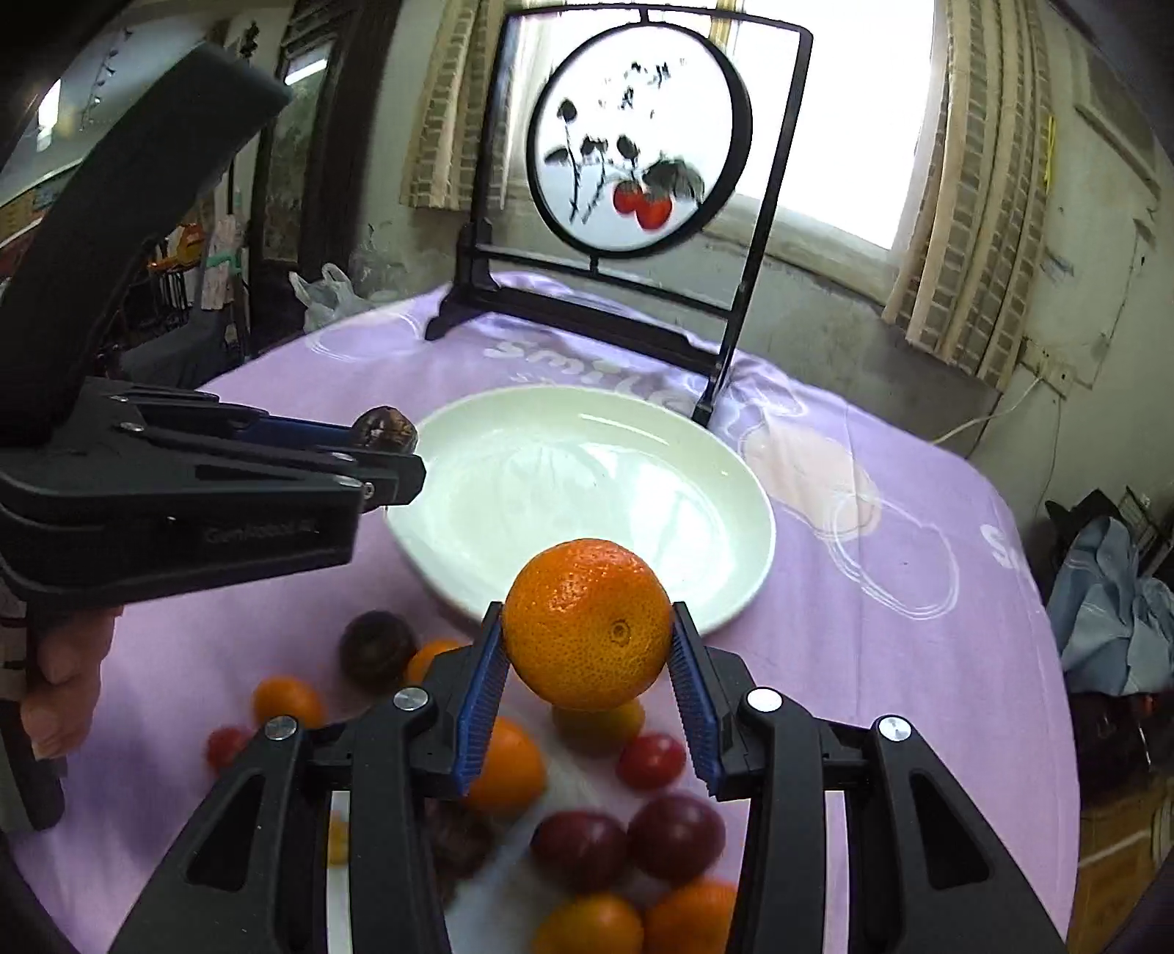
versus the dark fruit at column 384, row 430, the orange at column 587, row 624 in camera depth: closer
The red tomato at column 651, row 760 is the target; the vertical direction the dark fruit at column 384, row 430 needs to travel in the image is down.
Left/right direction to push the red tomato at column 651, row 760 to the dark fruit at column 384, row 430: left.
toward the red tomato at column 651, row 760, the camera-relative depth direction for the orange at column 587, row 624: farther
